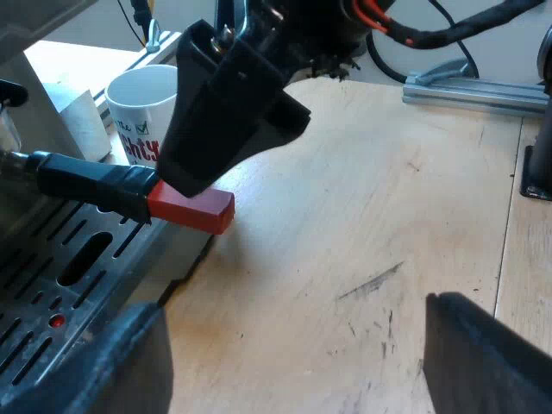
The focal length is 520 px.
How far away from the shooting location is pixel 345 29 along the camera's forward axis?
19.2cm

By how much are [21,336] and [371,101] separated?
0.454 metres

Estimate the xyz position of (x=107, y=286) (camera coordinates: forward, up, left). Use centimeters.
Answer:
(37.6, -4.8, 12.6)

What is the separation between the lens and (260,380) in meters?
0.376

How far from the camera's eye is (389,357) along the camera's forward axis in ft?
1.254

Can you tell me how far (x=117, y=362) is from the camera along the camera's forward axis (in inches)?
3.53

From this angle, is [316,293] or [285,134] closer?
[285,134]

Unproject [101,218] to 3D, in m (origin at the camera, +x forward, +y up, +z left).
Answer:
(0.428, 0.001, 0.148)

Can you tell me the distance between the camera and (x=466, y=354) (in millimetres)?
96

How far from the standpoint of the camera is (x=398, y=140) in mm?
572

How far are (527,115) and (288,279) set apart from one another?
0.343 m

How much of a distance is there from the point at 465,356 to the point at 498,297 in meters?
0.347

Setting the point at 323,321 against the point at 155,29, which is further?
the point at 155,29

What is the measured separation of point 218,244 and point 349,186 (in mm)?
145

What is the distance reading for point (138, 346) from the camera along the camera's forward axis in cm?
9.9

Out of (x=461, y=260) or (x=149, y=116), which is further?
(x=149, y=116)

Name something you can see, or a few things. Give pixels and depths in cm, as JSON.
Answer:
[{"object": "worktop", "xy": [362, 216], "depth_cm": 49.0}]

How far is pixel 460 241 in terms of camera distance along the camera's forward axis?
0.459 meters
